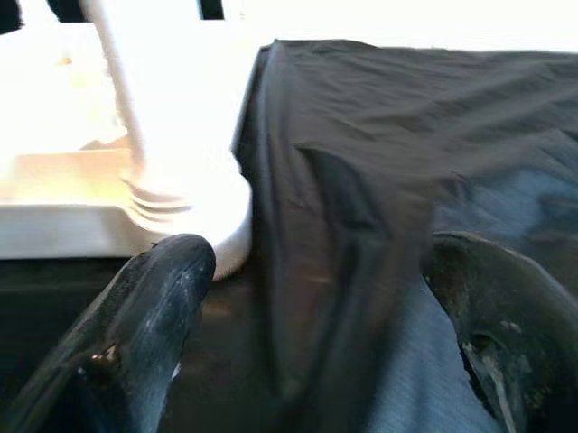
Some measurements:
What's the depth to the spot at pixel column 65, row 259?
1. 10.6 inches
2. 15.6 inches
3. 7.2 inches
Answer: 3. 7.2 inches
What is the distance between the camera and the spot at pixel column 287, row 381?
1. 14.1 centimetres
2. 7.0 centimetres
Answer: 1. 14.1 centimetres
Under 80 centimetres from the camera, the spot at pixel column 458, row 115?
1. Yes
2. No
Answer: 1. Yes
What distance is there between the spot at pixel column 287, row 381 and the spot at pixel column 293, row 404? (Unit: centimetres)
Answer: 1.0 centimetres
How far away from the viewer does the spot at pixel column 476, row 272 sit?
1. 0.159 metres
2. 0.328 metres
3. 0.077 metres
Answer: 3. 0.077 metres
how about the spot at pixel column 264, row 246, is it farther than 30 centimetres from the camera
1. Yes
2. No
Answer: 2. No
